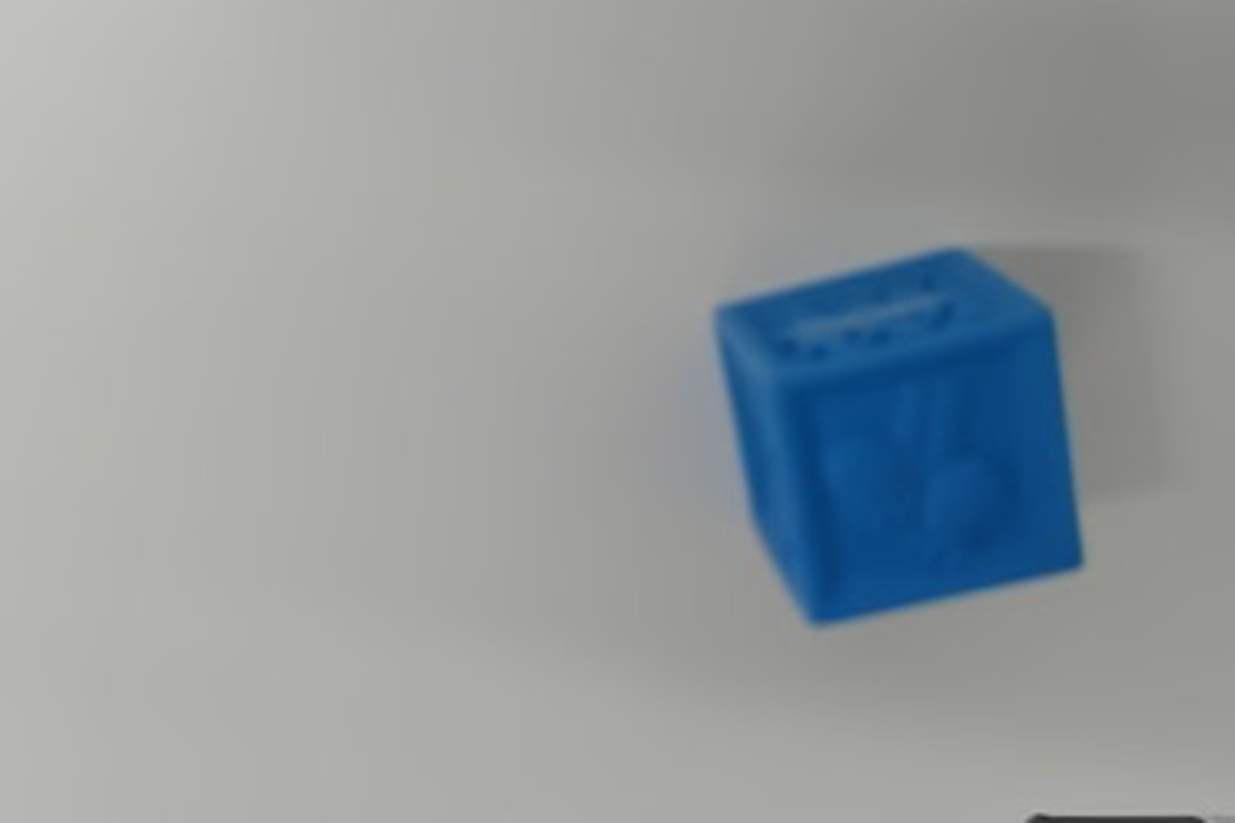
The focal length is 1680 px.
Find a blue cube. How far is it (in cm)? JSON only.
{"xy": [901, 423], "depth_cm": 32.7}
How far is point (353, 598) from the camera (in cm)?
39.0
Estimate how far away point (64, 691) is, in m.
0.40
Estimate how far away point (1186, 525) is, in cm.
38.6
